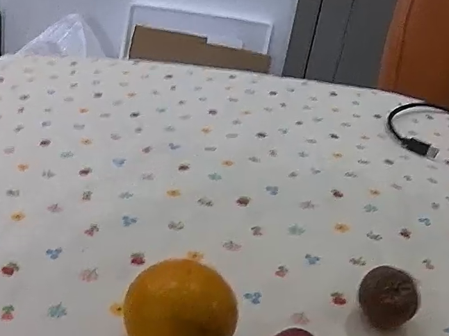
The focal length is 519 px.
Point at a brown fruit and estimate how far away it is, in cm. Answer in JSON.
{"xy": [388, 297], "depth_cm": 20.8}
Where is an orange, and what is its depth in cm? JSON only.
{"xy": [178, 314], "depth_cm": 15.9}
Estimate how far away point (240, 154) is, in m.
0.314
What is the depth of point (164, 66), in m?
0.430
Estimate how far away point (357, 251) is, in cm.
25.8
